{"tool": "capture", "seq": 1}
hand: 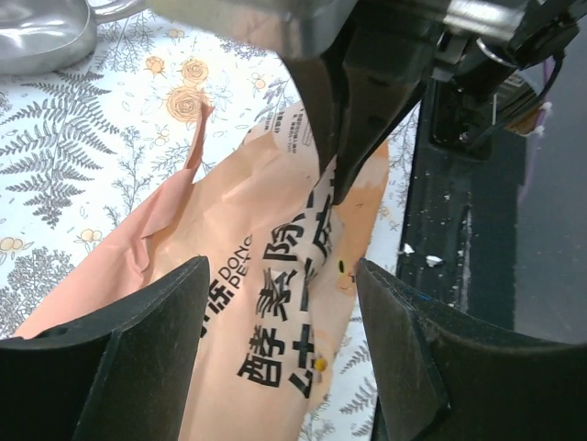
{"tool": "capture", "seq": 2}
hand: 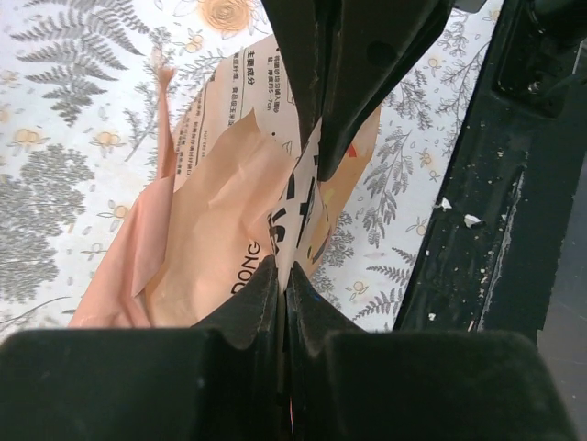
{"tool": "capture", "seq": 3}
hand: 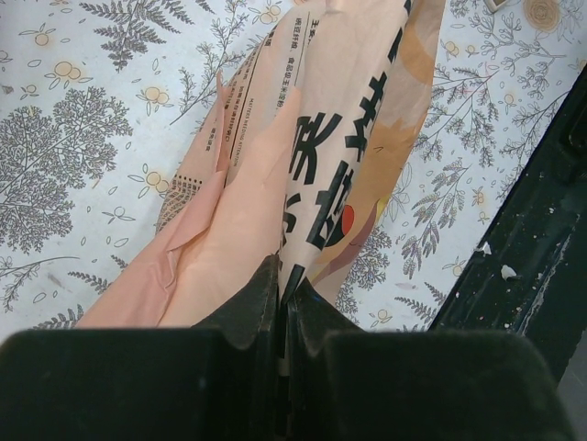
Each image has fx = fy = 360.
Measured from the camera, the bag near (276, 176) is 155mm away.
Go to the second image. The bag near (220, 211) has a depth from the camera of 156mm.
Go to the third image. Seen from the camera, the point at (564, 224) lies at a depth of 314mm.
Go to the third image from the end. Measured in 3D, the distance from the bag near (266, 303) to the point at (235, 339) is 24mm.
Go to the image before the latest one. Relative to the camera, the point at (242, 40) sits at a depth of 311mm.
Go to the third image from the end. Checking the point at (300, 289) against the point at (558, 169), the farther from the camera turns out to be the point at (558, 169).
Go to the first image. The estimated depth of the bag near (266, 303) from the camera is 157mm.
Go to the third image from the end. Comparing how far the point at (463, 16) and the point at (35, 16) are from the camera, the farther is the point at (35, 16).
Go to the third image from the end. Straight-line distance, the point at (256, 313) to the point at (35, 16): 381mm.
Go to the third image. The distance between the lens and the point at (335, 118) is 107mm.
